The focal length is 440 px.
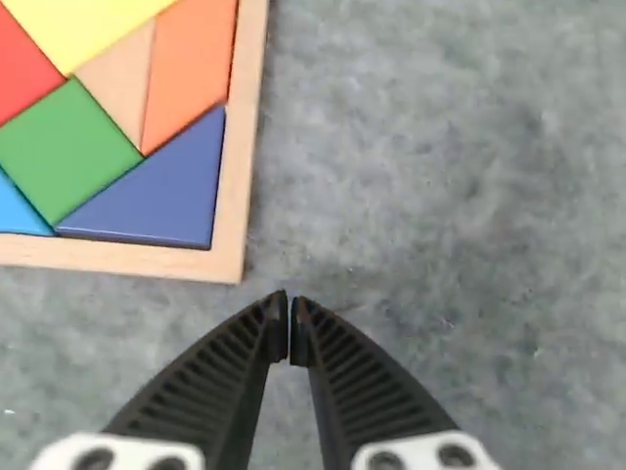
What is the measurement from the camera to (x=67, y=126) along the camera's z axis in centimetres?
14.1

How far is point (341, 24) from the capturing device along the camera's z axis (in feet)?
0.540

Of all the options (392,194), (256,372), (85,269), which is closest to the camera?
(256,372)

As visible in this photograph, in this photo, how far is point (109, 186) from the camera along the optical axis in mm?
141

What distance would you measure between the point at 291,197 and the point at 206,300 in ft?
0.148

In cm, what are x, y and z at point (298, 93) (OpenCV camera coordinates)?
(-0.3, -4.9, 16.0)

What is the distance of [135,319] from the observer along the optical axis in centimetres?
14.5

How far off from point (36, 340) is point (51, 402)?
20 millimetres

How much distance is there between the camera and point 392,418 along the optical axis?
83 millimetres

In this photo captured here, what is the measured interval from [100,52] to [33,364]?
0.103 metres

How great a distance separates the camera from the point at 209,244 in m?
0.141

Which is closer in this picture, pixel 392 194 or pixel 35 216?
pixel 35 216

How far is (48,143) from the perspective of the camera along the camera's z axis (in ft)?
0.457

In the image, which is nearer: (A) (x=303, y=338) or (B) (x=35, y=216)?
(A) (x=303, y=338)

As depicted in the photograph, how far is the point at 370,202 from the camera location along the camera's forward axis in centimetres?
15.6

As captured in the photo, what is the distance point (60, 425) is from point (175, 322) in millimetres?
46

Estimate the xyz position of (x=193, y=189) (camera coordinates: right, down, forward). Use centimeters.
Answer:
(-3.7, -1.3, 14.3)

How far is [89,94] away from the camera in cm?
14.3

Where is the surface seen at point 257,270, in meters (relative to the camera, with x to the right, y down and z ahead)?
(-0.017, 0.014, 0.151)

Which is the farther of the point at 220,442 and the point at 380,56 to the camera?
the point at 380,56

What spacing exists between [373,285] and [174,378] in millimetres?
80

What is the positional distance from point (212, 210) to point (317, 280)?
0.138 feet

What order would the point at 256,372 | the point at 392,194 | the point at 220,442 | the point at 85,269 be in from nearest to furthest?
the point at 220,442, the point at 256,372, the point at 85,269, the point at 392,194
